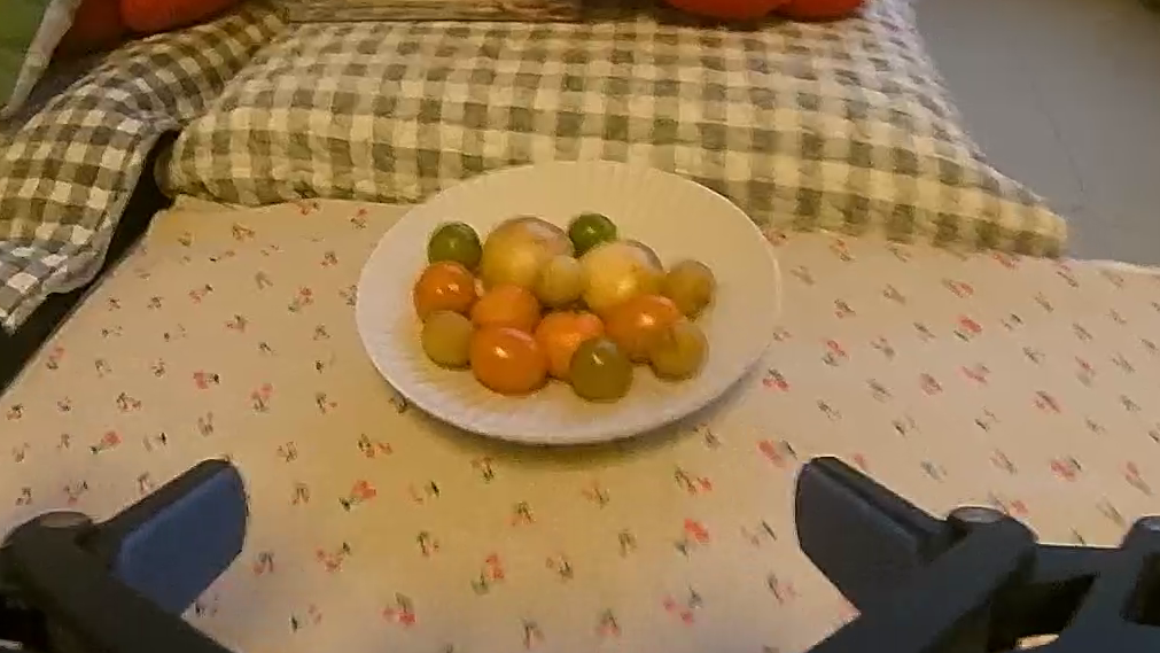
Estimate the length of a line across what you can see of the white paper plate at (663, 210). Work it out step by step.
True size ~ 21.1 cm
Edge pixels: (357, 310), (779, 297)
Size in pixels = sqrt((779 - 357)**2 + (310 - 297)**2) = 422 px
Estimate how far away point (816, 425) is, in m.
0.400
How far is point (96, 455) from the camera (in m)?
0.412
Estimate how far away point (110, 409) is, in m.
0.439
